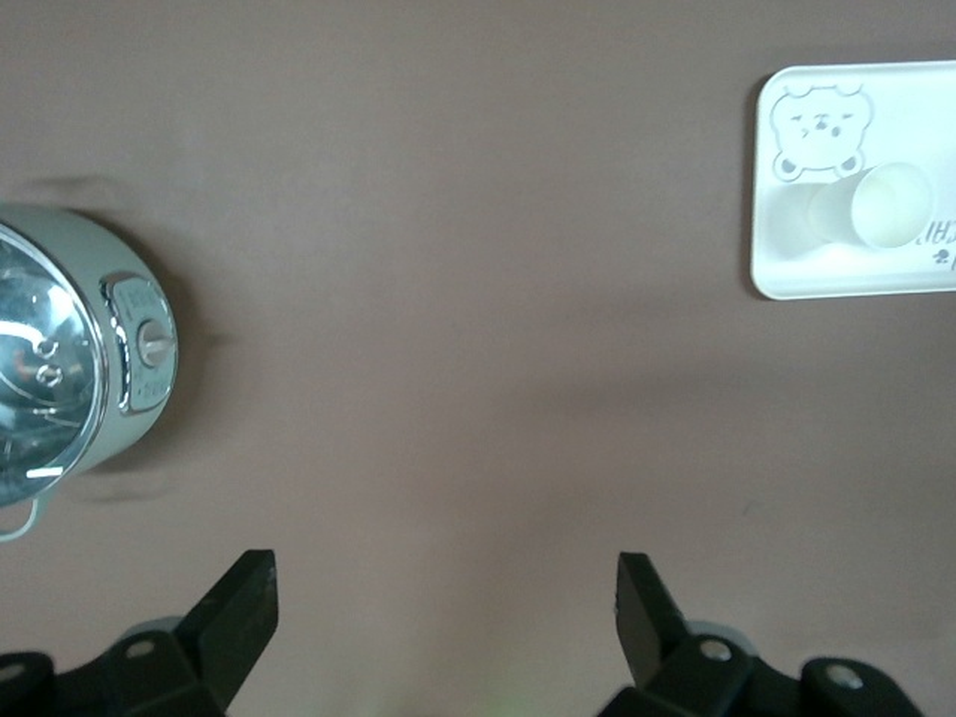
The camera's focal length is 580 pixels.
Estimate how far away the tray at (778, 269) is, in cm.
56.2
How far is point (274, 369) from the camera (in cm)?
58.6
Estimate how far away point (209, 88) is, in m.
0.535
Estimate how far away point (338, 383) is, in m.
0.592
